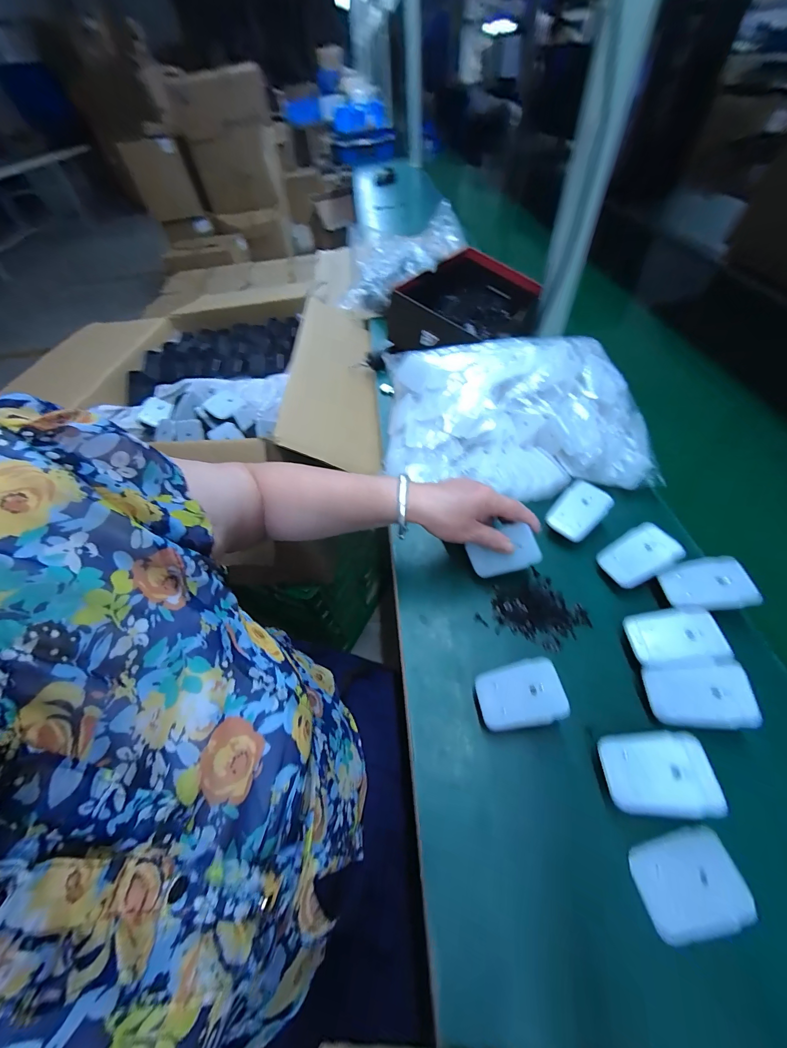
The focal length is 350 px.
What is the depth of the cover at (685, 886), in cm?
24.6
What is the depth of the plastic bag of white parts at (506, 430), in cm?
48.5
